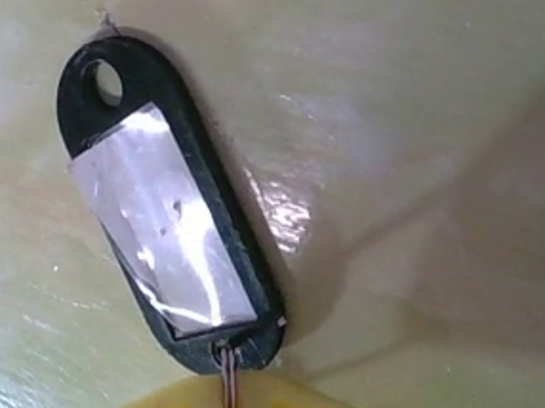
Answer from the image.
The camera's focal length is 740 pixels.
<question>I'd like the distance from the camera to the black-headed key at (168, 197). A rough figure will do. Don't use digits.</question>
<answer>Ten centimetres.</answer>
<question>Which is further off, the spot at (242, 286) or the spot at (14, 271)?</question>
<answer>The spot at (14, 271).</answer>
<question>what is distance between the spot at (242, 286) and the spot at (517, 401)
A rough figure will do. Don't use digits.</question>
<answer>Three centimetres.</answer>
